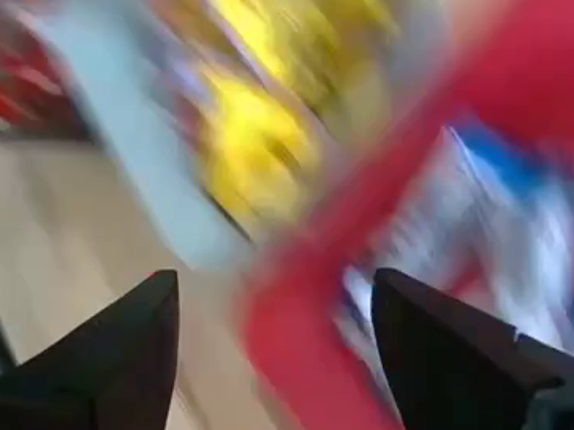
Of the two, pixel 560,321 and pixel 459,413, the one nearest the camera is pixel 459,413.
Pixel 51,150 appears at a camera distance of 39.6 centimetres.
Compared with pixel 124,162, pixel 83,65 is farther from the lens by 3.8 centimetres.
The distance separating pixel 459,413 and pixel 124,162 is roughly 19.0 centimetres.
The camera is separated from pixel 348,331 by 21.9 centimetres.
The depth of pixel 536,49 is 20.9 centimetres.
